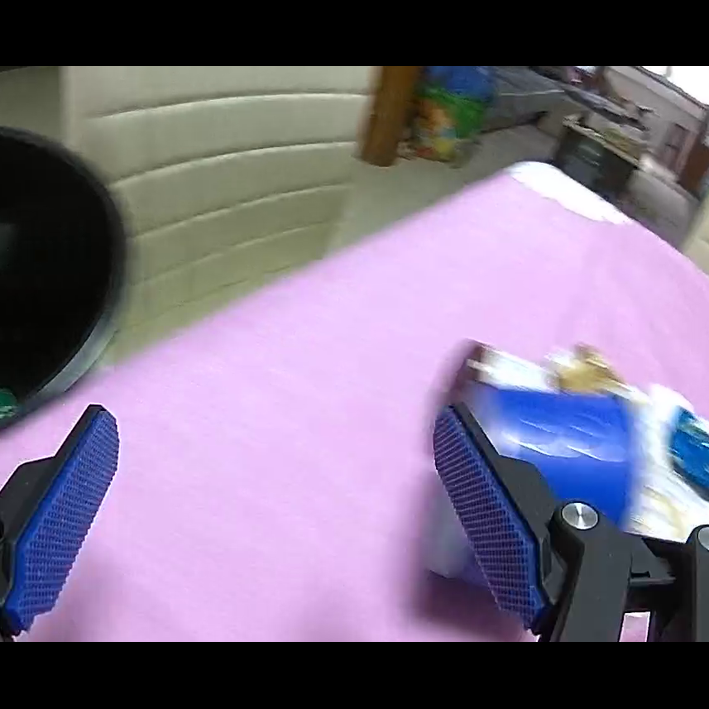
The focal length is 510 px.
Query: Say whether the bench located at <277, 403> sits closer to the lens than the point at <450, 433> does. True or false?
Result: False
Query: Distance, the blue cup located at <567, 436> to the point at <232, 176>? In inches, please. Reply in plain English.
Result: Going straight from the blue cup located at <567, 436> to the point at <232, 176> covers 18.3 in.
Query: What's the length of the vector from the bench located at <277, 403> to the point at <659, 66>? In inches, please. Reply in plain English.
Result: Straight-line distance, the bench located at <277, 403> to the point at <659, 66>: 228.3 in.
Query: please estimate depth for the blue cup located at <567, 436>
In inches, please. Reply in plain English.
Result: Along the camera's viewing axis, the blue cup located at <567, 436> is 6.1 in out.
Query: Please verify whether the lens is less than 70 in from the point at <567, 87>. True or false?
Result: False
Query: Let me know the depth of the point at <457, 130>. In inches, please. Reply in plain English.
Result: The point at <457, 130> sits 95.7 in from the camera.
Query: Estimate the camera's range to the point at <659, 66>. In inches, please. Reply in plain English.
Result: From the lens, the point at <659, 66> is about 157.7 in away.
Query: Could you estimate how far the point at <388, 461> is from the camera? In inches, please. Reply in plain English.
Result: In camera coordinates, the point at <388, 461> has a depth of 8.5 in.
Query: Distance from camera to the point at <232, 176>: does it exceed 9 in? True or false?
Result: True
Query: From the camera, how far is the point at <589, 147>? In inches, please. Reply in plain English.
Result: The estimated depth of the point at <589, 147> from the camera is 109.3 in.
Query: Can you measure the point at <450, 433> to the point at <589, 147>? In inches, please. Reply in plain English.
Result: The real-world distance between the point at <450, 433> and the point at <589, 147> is approximately 129.9 in.
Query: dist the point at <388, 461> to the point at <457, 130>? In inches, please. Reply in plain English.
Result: The distance separating the point at <388, 461> and the point at <457, 130> is roughly 101.0 in.
